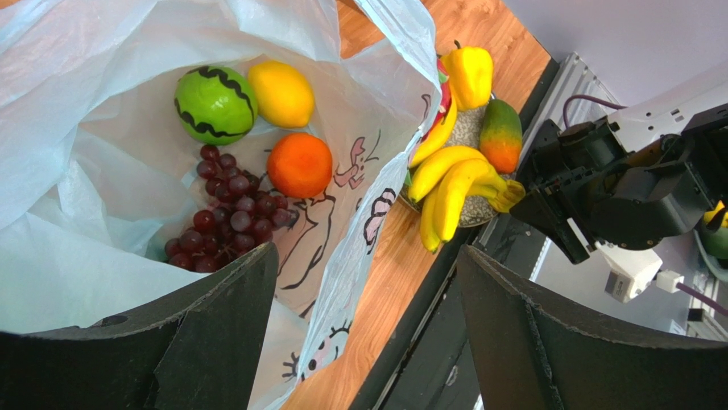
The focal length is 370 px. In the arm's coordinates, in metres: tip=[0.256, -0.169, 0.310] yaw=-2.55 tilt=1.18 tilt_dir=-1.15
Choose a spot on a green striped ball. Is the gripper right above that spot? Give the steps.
Green striped ball: pixel (216, 104)
Where the gripper would land: (265, 290)
Error right in the picture ≈ -0.073 m
Error up in the picture ≈ 0.175 m
Picture right, in the arm's axes = (cos(yaw), sin(yaw)) = (cos(-2.55), sin(-2.55)) = (-0.830, -0.558)
Picture up, in the arm's axes = (-sin(yaw), cos(yaw)) = (0.558, -0.830)
Move = error right × picture right + error up × picture up = -0.073 × (-0.830, -0.558) + 0.175 × (0.558, -0.830) = (0.158, -0.105) m
Goal = tip + move = (0.256, -0.169) + (0.158, -0.105) = (0.414, -0.274) m
Length of the move = √(0.158² + (-0.105)²) = 0.190 m
Lined up (within 0.02 m)? 0.190 ≥ 0.02, so no
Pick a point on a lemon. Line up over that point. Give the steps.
Lemon: pixel (281, 93)
Where the gripper would land: (265, 290)
Error right in the picture ≈ -0.009 m (measured parallel to the ground, though from here the point appears right of the landing spot)
Error up in the picture ≈ 0.214 m
Picture right, in the arm's axes = (cos(yaw), sin(yaw)) = (cos(-2.55), sin(-2.55)) = (-0.830, -0.558)
Picture up, in the arm's axes = (-sin(yaw), cos(yaw)) = (0.558, -0.830)
Move = error right × picture right + error up × picture up = -0.009 × (-0.830, -0.558) + 0.214 × (0.558, -0.830) = (0.127, -0.173) m
Goal = tip + move = (0.256, -0.169) + (0.127, -0.173) = (0.383, -0.342) m
Length of the move = √(0.127² + (-0.173)²) = 0.215 m
Lined up to begin with (within 0.02 m)? 0.215 ≥ 0.02, so no
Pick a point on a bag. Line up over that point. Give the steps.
Bag: pixel (103, 221)
Where the gripper would land: (265, 290)
Error right in the picture ≈ -0.127 m
Error up in the picture ≈ 0.033 m
Picture right, in the arm's axes = (cos(yaw), sin(yaw)) = (cos(-2.55), sin(-2.55)) = (-0.830, -0.558)
Picture up, in the arm's axes = (-sin(yaw), cos(yaw)) = (0.558, -0.830)
Move = error right × picture right + error up × picture up = -0.127 × (-0.830, -0.558) + 0.033 × (0.558, -0.830) = (0.124, 0.043) m
Goal = tip + move = (0.256, -0.169) + (0.124, 0.043) = (0.380, -0.126) m
Length of the move = √(0.124² + 0.043²) = 0.131 m
Lined up to begin with (within 0.02 m)? 0.131 ≥ 0.02, so no
